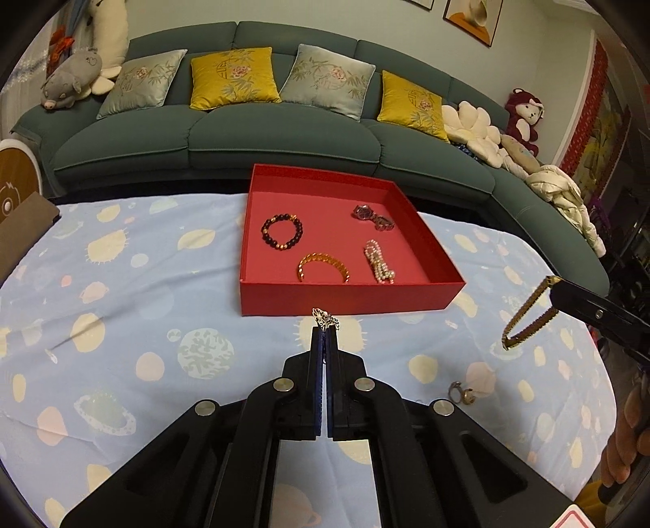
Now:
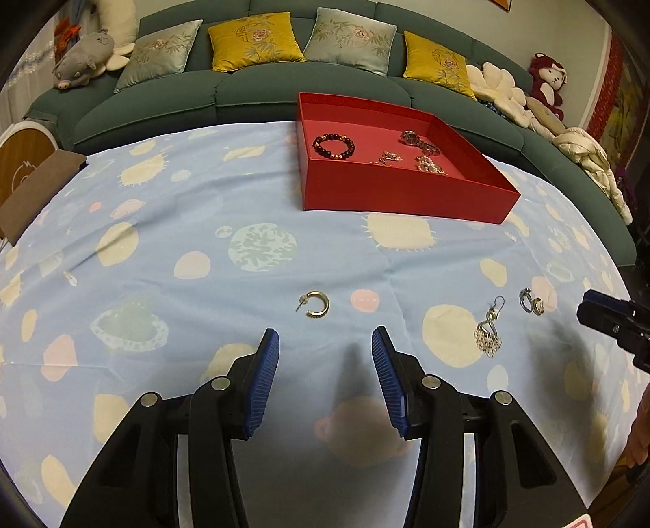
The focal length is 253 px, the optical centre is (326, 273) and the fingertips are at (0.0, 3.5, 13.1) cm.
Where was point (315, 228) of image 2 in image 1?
[251, 336]
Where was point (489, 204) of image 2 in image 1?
[430, 296]
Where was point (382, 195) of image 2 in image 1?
[313, 304]
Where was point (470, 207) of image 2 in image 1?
[409, 301]
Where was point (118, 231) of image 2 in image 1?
[87, 322]
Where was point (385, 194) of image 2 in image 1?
[316, 303]
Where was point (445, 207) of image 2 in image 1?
[381, 305]
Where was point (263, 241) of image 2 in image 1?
[206, 348]
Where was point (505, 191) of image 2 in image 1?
[447, 284]
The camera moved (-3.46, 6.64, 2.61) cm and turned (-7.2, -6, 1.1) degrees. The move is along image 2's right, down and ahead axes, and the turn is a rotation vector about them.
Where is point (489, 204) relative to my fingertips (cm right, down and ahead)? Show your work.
Same point in image 1: (430, 296)
Lens distortion: too large to triangulate
Estimated depth: about 22.2 cm
Right of the camera: about 17.5 cm
Down from the camera: about -7.4 cm
Offset = (right, down, depth) - fingertips = (17.5, -7.4, 22.2) - (0.0, 3.5, 13.1) = (17.5, -10.9, 9.1) cm
Is that point where the fingertips would close? no
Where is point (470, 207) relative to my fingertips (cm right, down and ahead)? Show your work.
Same point in image 1: (409, 301)
Lens distortion: too large to triangulate
Estimated depth: about 22.4 cm
Right of the camera: about 14.9 cm
Down from the camera: about -6.8 cm
Offset = (right, down, depth) - fingertips = (14.9, -6.8, 22.4) - (0.0, 3.5, 13.1) = (14.9, -10.3, 9.3) cm
Is that point where the fingertips would close? no
